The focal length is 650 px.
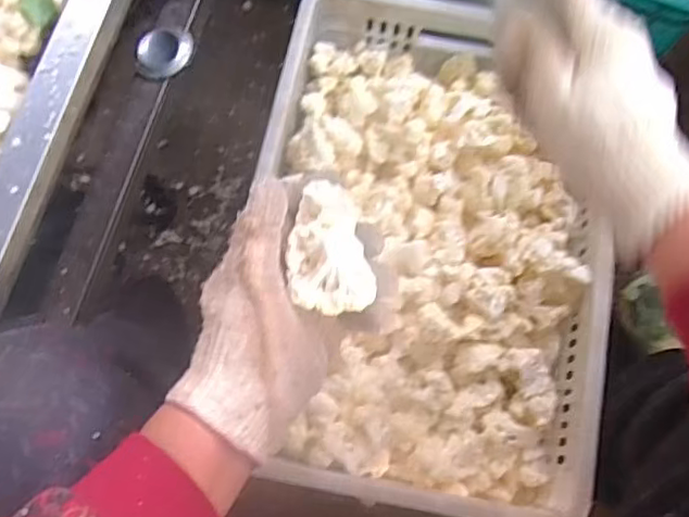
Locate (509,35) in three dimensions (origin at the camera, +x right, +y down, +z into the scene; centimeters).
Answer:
(8.7, -11.8, 34.6)

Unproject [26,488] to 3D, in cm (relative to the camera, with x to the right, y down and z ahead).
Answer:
(-16.6, 12.0, 33.9)

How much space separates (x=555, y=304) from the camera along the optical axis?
655 mm

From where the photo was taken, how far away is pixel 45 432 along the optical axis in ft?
1.146

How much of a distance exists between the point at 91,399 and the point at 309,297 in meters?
0.140

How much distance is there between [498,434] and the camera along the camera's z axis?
0.633 meters

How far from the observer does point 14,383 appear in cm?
35.3

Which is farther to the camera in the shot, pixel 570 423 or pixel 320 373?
pixel 570 423

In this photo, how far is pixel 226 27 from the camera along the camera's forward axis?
38.37 inches

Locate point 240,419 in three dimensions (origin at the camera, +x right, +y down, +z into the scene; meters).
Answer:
(-0.055, 0.085, 0.343)

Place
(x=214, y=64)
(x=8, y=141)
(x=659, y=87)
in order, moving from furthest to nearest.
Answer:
1. (x=214, y=64)
2. (x=8, y=141)
3. (x=659, y=87)

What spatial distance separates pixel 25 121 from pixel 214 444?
280mm

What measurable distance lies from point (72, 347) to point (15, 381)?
0.050 metres

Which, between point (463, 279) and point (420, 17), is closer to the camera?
point (463, 279)

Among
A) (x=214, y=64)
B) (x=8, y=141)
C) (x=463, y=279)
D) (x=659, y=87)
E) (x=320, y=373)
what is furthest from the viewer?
(x=214, y=64)

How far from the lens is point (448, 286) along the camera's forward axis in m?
0.654

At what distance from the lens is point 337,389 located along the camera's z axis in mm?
615

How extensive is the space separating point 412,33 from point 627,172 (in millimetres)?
480

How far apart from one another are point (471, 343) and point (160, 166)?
1.650 feet

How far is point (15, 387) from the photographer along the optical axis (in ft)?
1.155

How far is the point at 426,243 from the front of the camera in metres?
0.675

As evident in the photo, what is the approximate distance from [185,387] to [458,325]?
15.04 inches

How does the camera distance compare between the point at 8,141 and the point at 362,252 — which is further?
the point at 8,141
